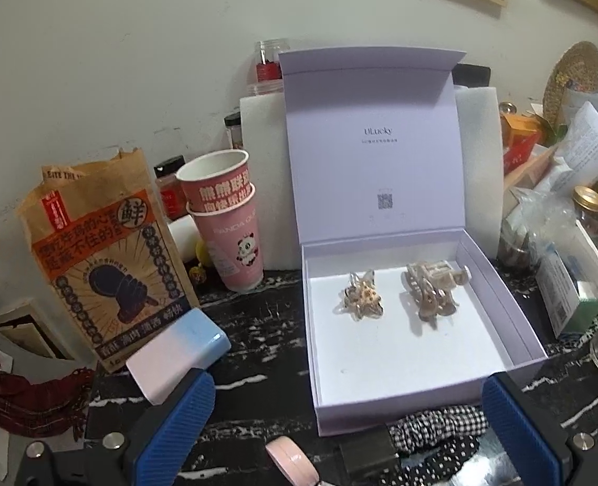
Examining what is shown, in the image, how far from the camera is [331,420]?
0.243 m

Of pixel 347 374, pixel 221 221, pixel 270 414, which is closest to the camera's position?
pixel 270 414

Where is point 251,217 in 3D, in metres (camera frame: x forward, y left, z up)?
(0.393, 0.058, 0.032)

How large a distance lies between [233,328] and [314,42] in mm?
493

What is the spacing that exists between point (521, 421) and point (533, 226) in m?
0.368

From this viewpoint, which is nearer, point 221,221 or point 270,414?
point 270,414

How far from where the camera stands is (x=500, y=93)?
0.582m

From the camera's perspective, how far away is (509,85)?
1.874 feet

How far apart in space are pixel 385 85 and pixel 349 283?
0.268 meters

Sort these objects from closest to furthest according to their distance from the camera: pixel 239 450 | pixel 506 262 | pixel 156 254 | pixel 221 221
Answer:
pixel 239 450
pixel 156 254
pixel 221 221
pixel 506 262

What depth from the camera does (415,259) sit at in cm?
42.5

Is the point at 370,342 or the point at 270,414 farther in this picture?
the point at 370,342

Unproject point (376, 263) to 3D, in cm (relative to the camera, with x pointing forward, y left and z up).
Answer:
(42.9, -10.6, -2.8)

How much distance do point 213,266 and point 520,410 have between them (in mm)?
463

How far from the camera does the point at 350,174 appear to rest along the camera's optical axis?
393mm

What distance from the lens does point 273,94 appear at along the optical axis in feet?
1.255

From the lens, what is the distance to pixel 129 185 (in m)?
0.287

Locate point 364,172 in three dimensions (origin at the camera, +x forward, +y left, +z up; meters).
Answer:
(0.391, -0.079, 0.090)

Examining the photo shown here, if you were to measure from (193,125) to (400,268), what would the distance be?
44.6cm

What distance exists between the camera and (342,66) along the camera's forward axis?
36.2 cm

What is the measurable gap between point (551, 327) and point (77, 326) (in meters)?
0.577

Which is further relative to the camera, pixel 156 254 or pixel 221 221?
pixel 221 221

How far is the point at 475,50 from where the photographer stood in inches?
20.66
